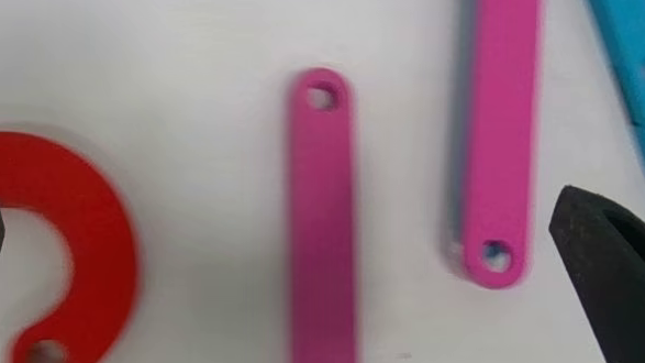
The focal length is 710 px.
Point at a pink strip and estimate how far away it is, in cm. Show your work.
Pixel: (322, 292)
Edges: (288, 308), (358, 308)
Size in pixels = 358 - 288 = 70 px
Physical size ~ 1.9 cm
Depth = focal length * physical size / size in pixels = 710 * 1.9 / 70 = 19.3 cm
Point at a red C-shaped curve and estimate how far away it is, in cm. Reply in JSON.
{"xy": [71, 234], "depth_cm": 18.3}
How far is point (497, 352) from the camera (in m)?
0.20
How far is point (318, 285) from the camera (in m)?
0.19
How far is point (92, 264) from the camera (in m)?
0.18
